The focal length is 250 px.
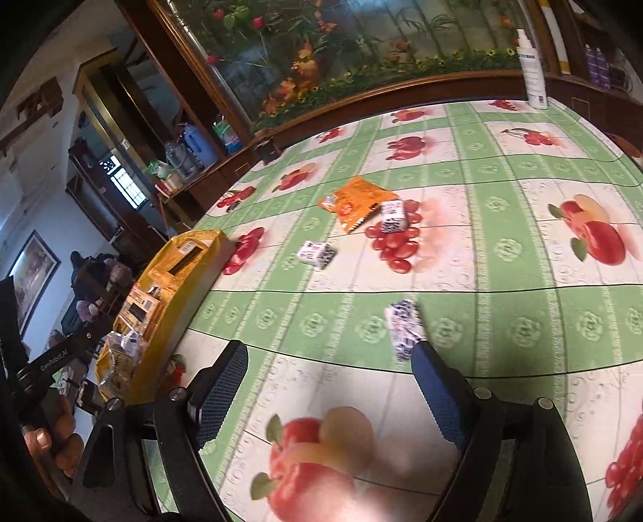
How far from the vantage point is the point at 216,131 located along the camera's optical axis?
1291mm

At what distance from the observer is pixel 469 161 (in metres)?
0.237

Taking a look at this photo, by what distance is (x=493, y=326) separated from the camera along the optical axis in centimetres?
12.4

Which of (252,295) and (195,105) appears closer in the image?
(252,295)

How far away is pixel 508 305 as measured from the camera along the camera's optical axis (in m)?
0.126

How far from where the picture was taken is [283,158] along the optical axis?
1.867 ft

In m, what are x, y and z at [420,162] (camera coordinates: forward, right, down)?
(0.279, 0.118, -0.147)

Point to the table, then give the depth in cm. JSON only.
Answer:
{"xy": [502, 257], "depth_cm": 14.8}

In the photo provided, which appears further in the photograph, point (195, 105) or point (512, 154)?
point (195, 105)

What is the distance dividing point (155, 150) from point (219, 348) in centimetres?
230.6

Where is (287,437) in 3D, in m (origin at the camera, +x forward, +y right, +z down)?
(0.135, -0.027, 0.105)

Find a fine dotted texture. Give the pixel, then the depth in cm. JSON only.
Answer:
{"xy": [223, 396], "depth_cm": 8.3}

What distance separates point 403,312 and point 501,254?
3.57 inches

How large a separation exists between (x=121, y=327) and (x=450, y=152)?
583 millimetres

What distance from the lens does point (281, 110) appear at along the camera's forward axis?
1.149m

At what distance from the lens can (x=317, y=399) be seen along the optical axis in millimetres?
146

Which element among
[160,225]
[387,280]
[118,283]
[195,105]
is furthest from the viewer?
[160,225]

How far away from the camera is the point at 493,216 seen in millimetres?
174

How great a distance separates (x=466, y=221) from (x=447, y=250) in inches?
1.54

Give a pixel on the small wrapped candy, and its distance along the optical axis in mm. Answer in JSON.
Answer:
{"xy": [404, 327], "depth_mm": 137}
